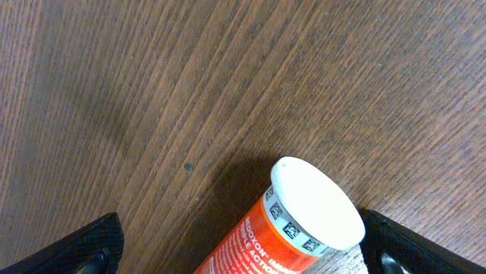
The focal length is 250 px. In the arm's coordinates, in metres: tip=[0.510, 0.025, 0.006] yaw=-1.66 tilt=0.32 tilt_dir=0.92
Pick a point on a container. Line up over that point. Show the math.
Container: pixel (302, 221)
Going straight down, the gripper lands at: (241, 225)
Offset right in the picture ≈ 0.023 m
Offset up in the picture ≈ 0.017 m
Picture right, in the arm's axes = (cos(yaw), sin(yaw)) = (cos(-1.66), sin(-1.66)) = (-0.089, -0.996)
Picture up, in the arm's axes = (-sin(yaw), cos(yaw)) = (0.996, -0.089)
Move = offset right × picture right + offset up × picture up = 0.023 × (-0.089, -0.996) + 0.017 × (0.996, -0.089) = (0.015, -0.024) m
Goal = tip + move = (0.510, 0.025) + (0.015, -0.024) = (0.525, 0.001) m
Length of the move = √(0.015² + (-0.024)²) = 0.028 m
Lined up to begin with (within 0.02 m)? 0.028 ≥ 0.02, so no
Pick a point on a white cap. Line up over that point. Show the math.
White cap: pixel (317, 205)
Going straight down, the gripper lands at: (241, 225)
Offset right in the picture ≈ 0.027 m
Offset up in the picture ≈ 0.019 m
Picture right, in the arm's axes = (cos(yaw), sin(yaw)) = (cos(-1.66), sin(-1.66)) = (-0.089, -0.996)
Picture up, in the arm's axes = (-sin(yaw), cos(yaw)) = (0.996, -0.089)
Move = offset right × picture right + offset up × picture up = 0.027 × (-0.089, -0.996) + 0.019 × (0.996, -0.089) = (0.017, -0.029) m
Goal = tip + move = (0.510, 0.025) + (0.017, -0.029) = (0.527, -0.004) m
Length of the move = √(0.017² + (-0.029)²) = 0.034 m
Lined up to begin with (within 0.02 m)? 0.034 ≥ 0.02, so no
